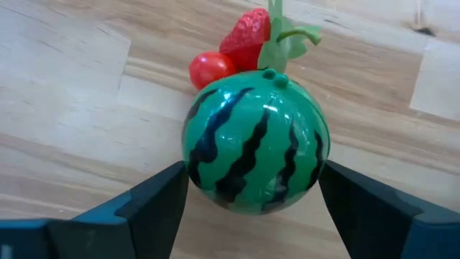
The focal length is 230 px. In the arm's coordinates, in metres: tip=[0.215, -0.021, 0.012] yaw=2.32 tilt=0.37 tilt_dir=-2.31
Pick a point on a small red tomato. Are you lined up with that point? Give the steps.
Small red tomato: at (212, 67)
Spot straight below the gripper: (256, 170)
Error right in the picture ≈ -0.022 m
Error up in the picture ≈ 0.050 m
Picture right, in the arm's axes = (cos(yaw), sin(yaw)) = (cos(2.32), sin(2.32)) = (-0.681, 0.732)
Picture up, in the arm's axes = (-sin(yaw), cos(yaw)) = (-0.732, -0.681)
Move = error right × picture right + error up × picture up = -0.022 × (-0.681, 0.732) + 0.050 × (-0.732, -0.681) = (-0.022, -0.050) m
Goal = tip + move = (0.215, -0.021) + (-0.022, -0.050) = (0.193, -0.071) m
Length of the move = √((-0.022)² + (-0.050)²) = 0.055 m
Lined up (within 0.02 m)? 0.055 ≥ 0.02, so no
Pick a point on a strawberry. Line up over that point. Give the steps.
Strawberry: at (250, 34)
Spot straight below the gripper: (256, 170)
Error right in the picture ≈ -0.003 m
Error up in the picture ≈ 0.064 m
Picture right, in the arm's axes = (cos(yaw), sin(yaw)) = (cos(2.32), sin(2.32)) = (-0.681, 0.732)
Picture up, in the arm's axes = (-sin(yaw), cos(yaw)) = (-0.732, -0.681)
Move = error right × picture right + error up × picture up = -0.003 × (-0.681, 0.732) + 0.064 × (-0.732, -0.681) = (-0.045, -0.046) m
Goal = tip + move = (0.215, -0.021) + (-0.045, -0.046) = (0.170, -0.067) m
Length of the move = √((-0.045)² + (-0.046)²) = 0.064 m
Lined up to begin with (within 0.02 m)? 0.064 ≥ 0.02, so no
